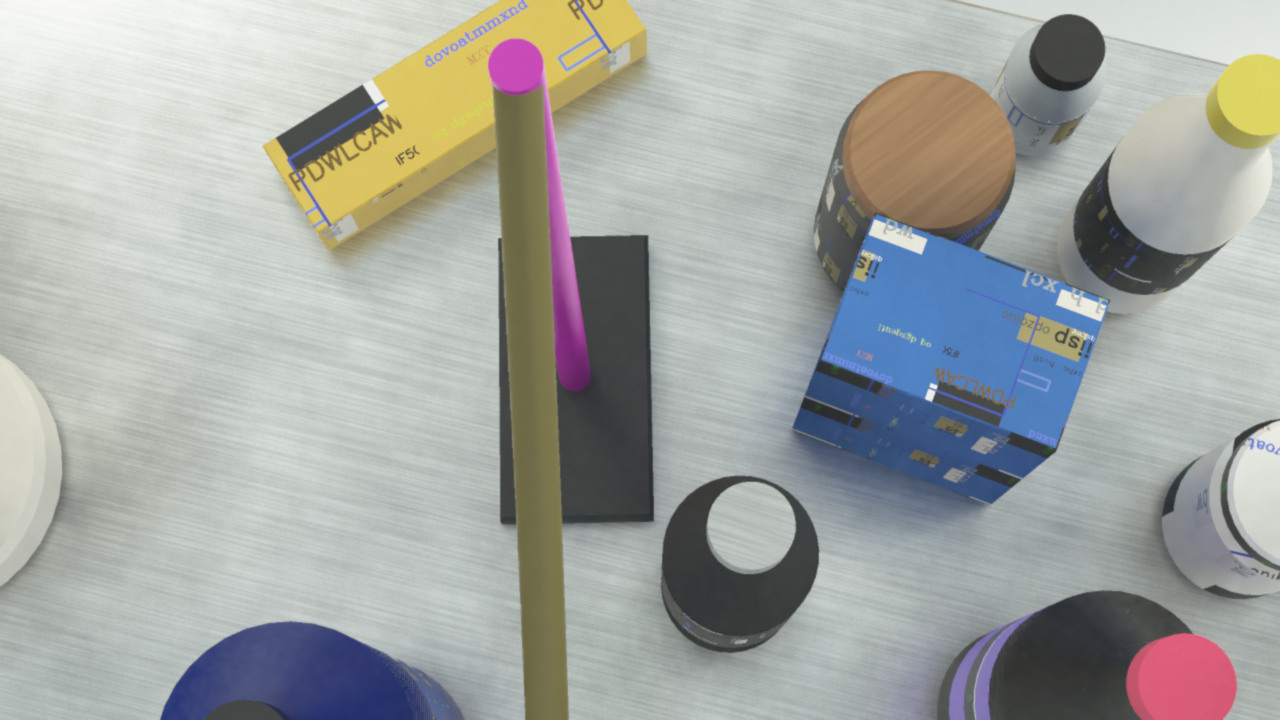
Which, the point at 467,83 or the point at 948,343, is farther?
the point at 467,83

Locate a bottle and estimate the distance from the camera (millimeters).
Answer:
[737,562], 749 millimeters

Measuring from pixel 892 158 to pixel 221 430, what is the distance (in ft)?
1.088

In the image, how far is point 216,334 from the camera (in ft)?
3.283

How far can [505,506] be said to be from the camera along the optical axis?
97.0cm

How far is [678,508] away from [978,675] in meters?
0.134

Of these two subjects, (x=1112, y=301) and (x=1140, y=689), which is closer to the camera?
(x=1140, y=689)

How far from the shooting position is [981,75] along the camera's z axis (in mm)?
1022

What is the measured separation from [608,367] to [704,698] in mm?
152

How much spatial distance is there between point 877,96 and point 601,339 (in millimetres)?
182

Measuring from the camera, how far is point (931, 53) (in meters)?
1.024

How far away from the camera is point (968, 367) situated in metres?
0.827

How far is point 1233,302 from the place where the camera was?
1.001 meters

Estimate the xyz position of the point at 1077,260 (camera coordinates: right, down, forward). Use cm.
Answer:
(19.3, -4.4, 97.2)

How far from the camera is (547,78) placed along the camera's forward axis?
98.7cm

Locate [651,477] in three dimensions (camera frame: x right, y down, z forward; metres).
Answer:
(0.005, 0.052, 0.973)

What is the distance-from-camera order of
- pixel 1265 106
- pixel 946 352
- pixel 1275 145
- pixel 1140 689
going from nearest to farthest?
1. pixel 1140 689
2. pixel 1265 106
3. pixel 946 352
4. pixel 1275 145

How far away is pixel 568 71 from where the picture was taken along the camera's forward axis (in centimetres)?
98.7
